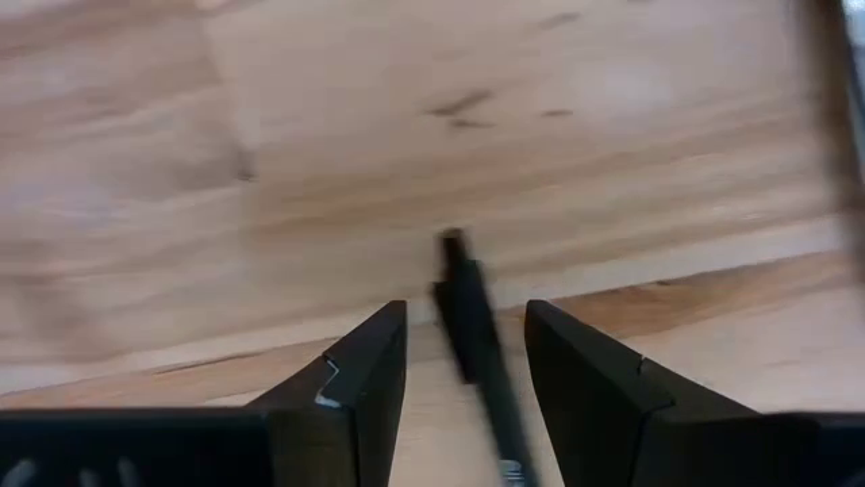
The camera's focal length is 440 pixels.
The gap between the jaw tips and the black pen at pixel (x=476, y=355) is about 8 mm.
